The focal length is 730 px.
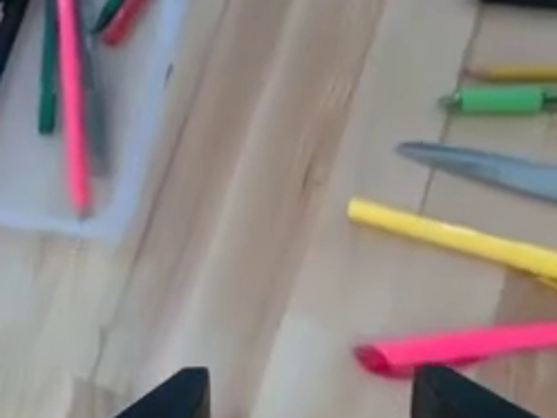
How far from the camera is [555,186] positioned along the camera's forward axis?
1.064 feet

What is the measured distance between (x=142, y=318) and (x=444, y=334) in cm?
13.6

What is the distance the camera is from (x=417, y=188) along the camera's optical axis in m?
0.336

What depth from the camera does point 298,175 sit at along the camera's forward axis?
34.5cm

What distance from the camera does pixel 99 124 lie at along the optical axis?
0.364 m

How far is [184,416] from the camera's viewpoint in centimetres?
8.3

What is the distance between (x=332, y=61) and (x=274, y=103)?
3.5 centimetres

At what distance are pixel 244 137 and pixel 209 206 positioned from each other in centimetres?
3.8

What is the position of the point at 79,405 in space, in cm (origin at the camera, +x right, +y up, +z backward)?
(-9.2, -9.1, -32.4)

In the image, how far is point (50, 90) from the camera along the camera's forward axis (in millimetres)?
368

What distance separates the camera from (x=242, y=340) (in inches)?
12.75

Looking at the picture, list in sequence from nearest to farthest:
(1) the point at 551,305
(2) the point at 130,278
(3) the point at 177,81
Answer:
1. (1) the point at 551,305
2. (2) the point at 130,278
3. (3) the point at 177,81

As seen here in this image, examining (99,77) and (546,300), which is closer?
(546,300)

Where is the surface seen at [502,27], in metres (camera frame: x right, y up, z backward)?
(0.105, 0.085, -0.355)

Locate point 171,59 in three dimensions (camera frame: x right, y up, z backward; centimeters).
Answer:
(-5.5, 7.5, -37.3)

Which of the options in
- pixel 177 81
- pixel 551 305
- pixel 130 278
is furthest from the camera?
pixel 177 81

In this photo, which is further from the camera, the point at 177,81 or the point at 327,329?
the point at 177,81

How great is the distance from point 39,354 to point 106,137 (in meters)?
0.111

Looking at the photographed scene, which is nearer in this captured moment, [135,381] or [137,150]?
[135,381]

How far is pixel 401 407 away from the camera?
12.05 inches

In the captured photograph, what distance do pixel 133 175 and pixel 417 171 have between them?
5.34 inches

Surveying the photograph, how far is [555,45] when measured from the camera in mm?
349

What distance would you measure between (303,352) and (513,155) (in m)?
0.130
